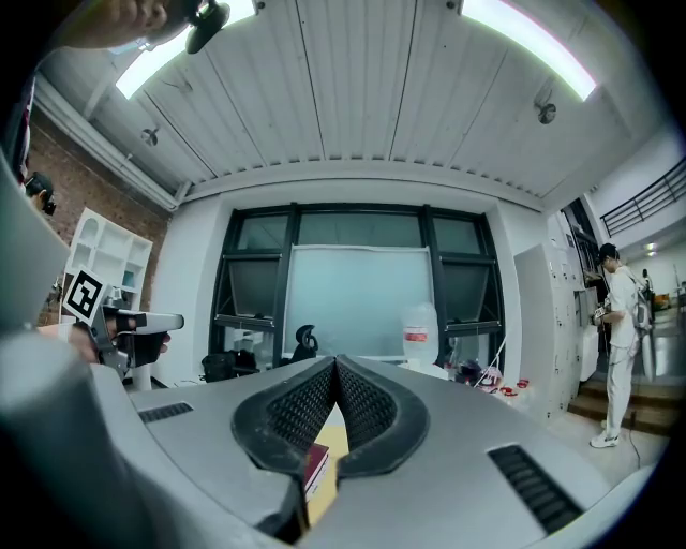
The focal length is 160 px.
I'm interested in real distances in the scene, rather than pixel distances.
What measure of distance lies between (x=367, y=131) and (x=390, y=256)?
1318 millimetres

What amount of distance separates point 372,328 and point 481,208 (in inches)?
83.21

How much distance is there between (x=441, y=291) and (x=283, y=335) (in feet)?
5.63

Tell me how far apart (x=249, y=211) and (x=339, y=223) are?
1.31m

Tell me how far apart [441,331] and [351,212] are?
1731 mm

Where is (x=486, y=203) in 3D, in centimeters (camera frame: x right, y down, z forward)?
(185.0, -93.5, 155.3)

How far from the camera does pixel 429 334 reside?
1009 mm

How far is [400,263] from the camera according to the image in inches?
69.34

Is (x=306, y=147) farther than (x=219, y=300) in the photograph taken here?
No

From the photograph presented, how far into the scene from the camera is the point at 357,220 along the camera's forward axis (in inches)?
78.74

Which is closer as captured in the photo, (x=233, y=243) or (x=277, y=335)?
(x=277, y=335)

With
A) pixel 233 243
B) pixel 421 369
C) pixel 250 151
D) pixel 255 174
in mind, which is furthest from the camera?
pixel 233 243

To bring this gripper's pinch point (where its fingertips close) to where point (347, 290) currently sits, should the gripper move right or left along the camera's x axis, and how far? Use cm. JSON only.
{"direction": "right", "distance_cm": 8.6}

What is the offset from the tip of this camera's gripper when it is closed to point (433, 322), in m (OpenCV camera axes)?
(0.669, 0.271, 0.937)

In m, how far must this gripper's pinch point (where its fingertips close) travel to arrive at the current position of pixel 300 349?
1.34

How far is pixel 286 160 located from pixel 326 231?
3.194 ft

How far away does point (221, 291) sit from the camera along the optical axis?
1.77m

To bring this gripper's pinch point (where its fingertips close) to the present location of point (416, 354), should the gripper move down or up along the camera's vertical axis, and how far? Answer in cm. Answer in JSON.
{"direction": "down", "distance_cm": 48.3}

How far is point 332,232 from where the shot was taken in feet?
6.51

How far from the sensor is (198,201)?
5.938ft

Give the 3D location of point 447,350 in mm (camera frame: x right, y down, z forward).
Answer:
(1276, 876, 1641)

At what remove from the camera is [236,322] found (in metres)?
1.64

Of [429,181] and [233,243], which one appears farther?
[233,243]

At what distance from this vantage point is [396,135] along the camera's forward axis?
4.054ft

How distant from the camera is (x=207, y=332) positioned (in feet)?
5.13

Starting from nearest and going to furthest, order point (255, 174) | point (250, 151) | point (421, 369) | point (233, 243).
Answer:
point (421, 369) → point (250, 151) → point (255, 174) → point (233, 243)

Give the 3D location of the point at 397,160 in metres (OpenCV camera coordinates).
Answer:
(0.630, -1.295, 1.531)
